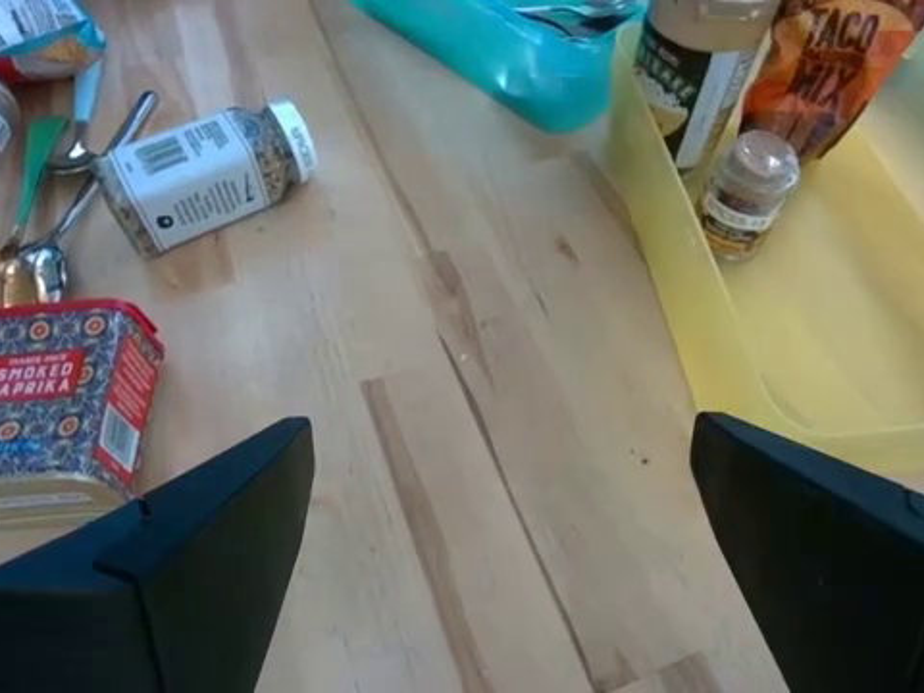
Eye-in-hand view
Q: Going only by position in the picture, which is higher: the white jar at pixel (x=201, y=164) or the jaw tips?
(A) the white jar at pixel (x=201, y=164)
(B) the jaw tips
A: (A) the white jar at pixel (x=201, y=164)
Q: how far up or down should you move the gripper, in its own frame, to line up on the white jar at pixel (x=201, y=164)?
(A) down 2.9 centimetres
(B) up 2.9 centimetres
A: (B) up 2.9 centimetres
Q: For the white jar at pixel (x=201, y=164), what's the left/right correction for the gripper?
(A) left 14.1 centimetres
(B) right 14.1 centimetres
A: (A) left 14.1 centimetres
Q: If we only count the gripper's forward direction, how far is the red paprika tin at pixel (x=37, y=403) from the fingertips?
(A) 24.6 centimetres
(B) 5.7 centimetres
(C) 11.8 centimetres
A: (C) 11.8 centimetres
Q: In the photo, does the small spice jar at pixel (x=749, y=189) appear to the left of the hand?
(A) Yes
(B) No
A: (B) No
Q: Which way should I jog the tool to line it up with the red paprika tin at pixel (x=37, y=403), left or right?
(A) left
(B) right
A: (A) left
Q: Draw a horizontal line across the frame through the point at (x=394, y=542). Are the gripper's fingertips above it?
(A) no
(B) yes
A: (B) yes
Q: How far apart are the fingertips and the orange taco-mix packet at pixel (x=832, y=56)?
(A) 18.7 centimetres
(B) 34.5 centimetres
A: (B) 34.5 centimetres
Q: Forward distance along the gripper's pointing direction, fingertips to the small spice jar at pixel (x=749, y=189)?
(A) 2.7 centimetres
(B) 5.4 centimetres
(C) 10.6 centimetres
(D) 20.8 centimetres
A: (D) 20.8 centimetres
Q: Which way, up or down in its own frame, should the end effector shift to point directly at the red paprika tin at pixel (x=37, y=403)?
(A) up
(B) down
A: (B) down
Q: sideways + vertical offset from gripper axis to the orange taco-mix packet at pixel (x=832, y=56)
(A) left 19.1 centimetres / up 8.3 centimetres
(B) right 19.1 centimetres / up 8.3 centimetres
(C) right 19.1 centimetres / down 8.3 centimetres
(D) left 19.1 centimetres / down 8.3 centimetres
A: (B) right 19.1 centimetres / up 8.3 centimetres
